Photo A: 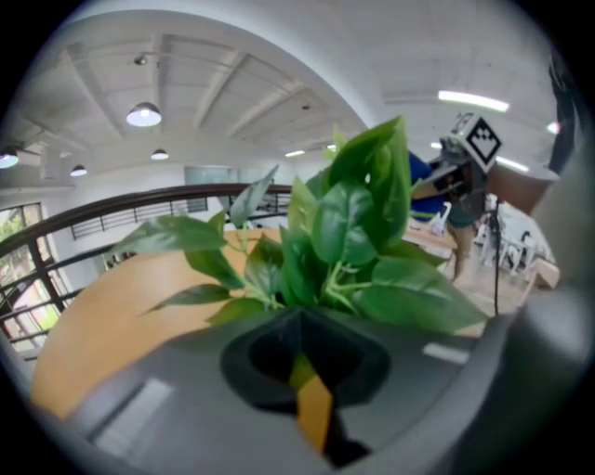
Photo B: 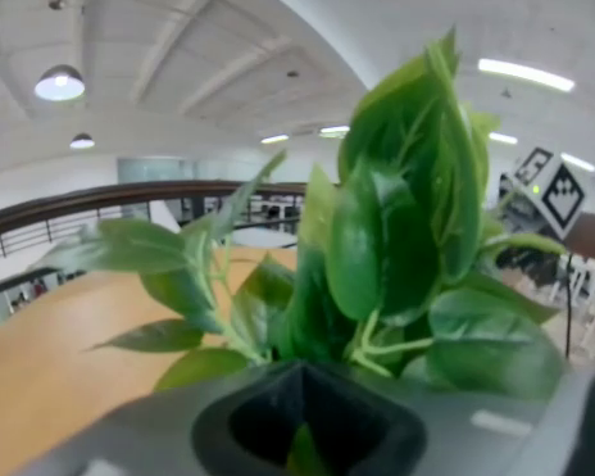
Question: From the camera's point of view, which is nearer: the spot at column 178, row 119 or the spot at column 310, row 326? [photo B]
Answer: The spot at column 310, row 326 is nearer.

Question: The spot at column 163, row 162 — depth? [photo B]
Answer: The spot at column 163, row 162 sits about 4518 millimetres away.

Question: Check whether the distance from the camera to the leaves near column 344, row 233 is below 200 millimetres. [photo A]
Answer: Yes

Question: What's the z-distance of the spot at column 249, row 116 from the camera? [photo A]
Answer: Close to 3243 millimetres.

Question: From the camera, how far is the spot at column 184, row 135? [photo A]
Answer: 3271 millimetres.

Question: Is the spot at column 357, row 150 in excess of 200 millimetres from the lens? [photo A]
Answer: No

